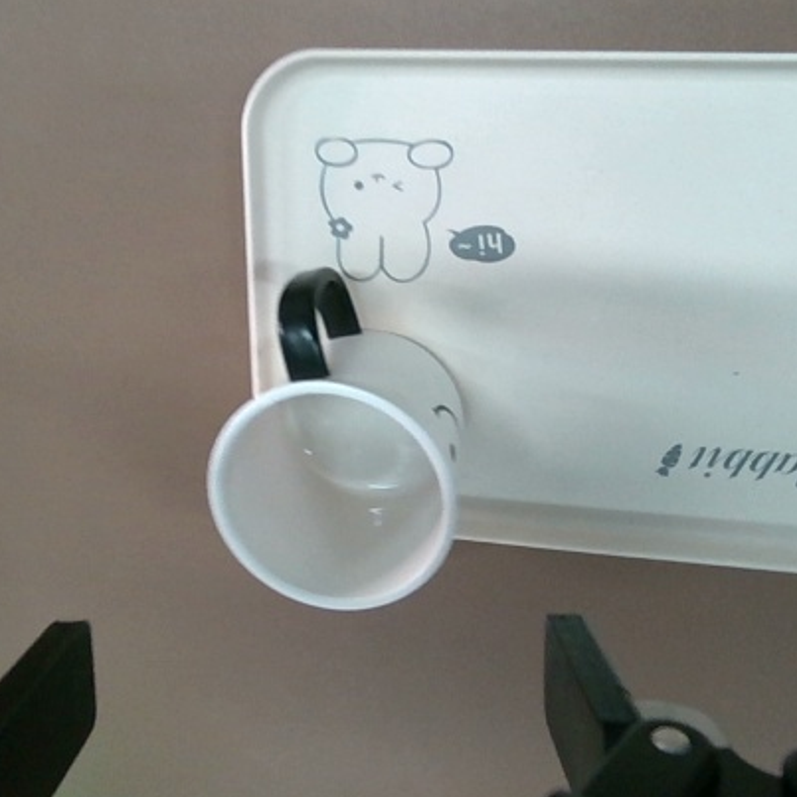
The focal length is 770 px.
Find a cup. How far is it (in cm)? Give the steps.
Location: (333, 503)
Edge pixels: (286, 596), (404, 336)
Size in the image = sqrt((404 - 286)^2 + (596 - 336)^2) = 286 px
Physical size: about 12.1 cm
Distance from the camera = focal length * physical size / size in the image = 770 * 12.1 / 286 = 32.6 cm
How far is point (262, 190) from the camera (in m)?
0.343
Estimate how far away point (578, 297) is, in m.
0.333
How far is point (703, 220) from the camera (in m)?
0.314
